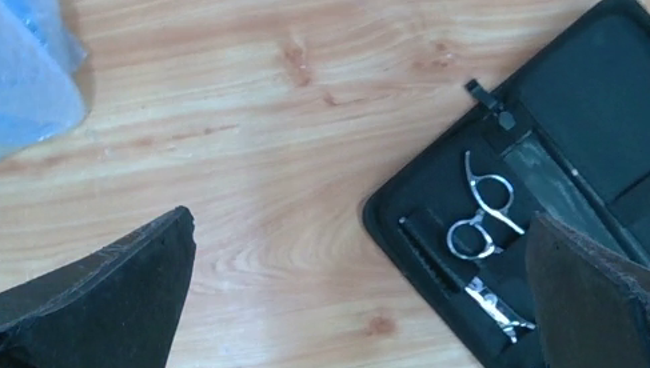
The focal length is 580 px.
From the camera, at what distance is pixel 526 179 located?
346 mm

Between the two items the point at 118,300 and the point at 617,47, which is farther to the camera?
the point at 617,47

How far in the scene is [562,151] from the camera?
34.5 cm

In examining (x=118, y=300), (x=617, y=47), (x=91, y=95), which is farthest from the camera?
(x=91, y=95)

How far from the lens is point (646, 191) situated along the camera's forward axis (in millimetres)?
342

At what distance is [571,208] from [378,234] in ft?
0.397

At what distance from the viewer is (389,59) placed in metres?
0.357

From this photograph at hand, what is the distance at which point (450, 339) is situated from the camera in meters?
0.353

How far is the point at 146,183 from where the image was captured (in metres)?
0.352

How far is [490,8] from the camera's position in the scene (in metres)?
0.359

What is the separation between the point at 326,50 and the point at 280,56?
28 mm

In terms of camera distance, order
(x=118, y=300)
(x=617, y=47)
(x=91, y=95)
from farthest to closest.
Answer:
1. (x=91, y=95)
2. (x=617, y=47)
3. (x=118, y=300)

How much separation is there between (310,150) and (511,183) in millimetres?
124

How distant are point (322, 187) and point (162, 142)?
10.0 centimetres

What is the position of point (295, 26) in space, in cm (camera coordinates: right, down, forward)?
(-1.8, -9.8, 35.6)

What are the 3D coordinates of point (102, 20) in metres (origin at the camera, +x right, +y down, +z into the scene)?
(-0.135, -0.099, 0.354)

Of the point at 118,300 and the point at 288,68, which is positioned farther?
the point at 288,68

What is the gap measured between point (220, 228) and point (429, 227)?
0.124 m

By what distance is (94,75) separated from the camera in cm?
35.3

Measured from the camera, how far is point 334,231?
13.91 inches

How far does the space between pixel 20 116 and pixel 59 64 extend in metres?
0.036

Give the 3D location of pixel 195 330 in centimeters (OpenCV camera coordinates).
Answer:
(-7.6, 8.6, 35.0)

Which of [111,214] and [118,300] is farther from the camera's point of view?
[111,214]
